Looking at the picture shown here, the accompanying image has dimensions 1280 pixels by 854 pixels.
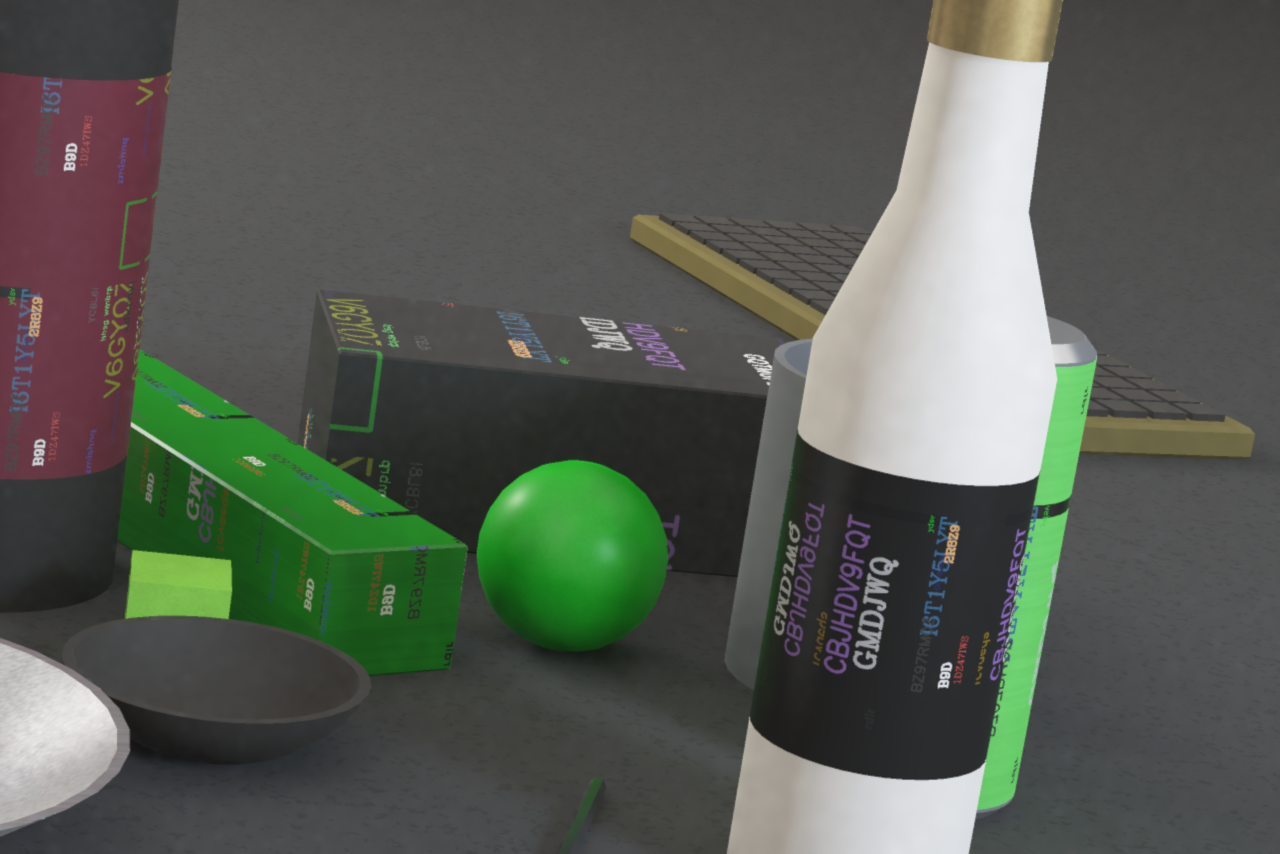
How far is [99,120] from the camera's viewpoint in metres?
0.893

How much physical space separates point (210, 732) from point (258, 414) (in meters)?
0.374

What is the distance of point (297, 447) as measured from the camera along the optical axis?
3.257 ft

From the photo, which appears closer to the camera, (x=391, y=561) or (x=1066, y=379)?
(x=1066, y=379)

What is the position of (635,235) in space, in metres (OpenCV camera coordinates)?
(-0.002, -0.094, 1.587)

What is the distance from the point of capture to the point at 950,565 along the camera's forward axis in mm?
767

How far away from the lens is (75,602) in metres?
0.937

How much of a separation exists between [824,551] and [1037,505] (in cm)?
9.7

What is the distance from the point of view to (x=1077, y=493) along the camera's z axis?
4.066 ft

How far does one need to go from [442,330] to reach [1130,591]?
257mm

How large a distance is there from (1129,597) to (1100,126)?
1.181 meters

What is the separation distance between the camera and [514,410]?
3.391 ft

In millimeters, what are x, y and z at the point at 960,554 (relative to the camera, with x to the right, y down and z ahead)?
(76, 30, 767)

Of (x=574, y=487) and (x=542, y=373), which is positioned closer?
(x=574, y=487)

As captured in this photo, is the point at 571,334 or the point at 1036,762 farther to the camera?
the point at 571,334

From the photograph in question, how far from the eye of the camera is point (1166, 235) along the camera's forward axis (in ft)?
6.064

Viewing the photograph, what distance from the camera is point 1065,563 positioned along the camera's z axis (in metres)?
1.140

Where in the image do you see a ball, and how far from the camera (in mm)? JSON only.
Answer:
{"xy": [572, 556], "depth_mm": 931}
